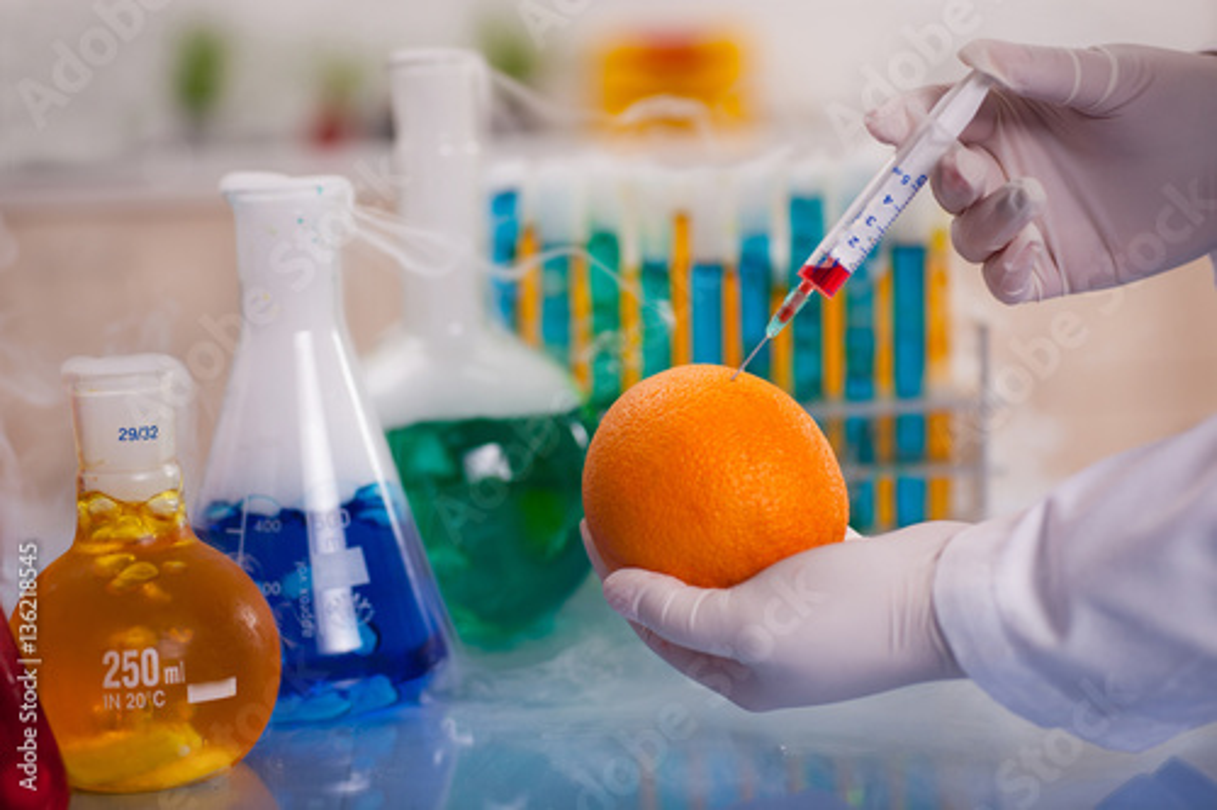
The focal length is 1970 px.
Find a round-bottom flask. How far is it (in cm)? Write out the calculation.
Location: (144, 604)
Opposite edges: (115, 361), (169, 784)
Span in pixels = √((169 - 115)² + (784 - 361)²) = 426 px
True span ≈ 13.0 cm
Depth = focal length · true span / span in pixels = 1970 · 13.0 / 426 = 60.1 cm
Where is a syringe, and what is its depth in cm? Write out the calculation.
Location: (879, 203)
Opposite edges: (733, 378), (984, 74)
Span in pixels = √((984 - 733)² + (378 - 74)²) = 394 px
True span ≈ 13.2 cm
Depth = focal length · true span / span in pixels = 1970 · 13.2 / 394 = 66.0 cm
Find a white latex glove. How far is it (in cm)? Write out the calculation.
Location: (799, 621)
Opposite edges: (634, 626), (931, 611)
Span in pixels = √((931 - 634)² + (626 - 611)²) = 297 px
True span ≈ 9.1 cm
Depth = focal length · true span / span in pixels = 1970 · 9.1 / 297 = 60.4 cm
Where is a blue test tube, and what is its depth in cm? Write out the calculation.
Location: (909, 373)
Opposite edges: (906, 244), (909, 524)
Span in pixels = √((909 - 906)² + (524 - 244)²) = 280 px
True span ≈ 12.6 cm
Depth = focal length · true span / span in pixels = 1970 · 12.6 / 280 = 88.7 cm
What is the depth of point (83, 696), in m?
0.591
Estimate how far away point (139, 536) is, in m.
0.606
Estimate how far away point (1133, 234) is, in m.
0.747
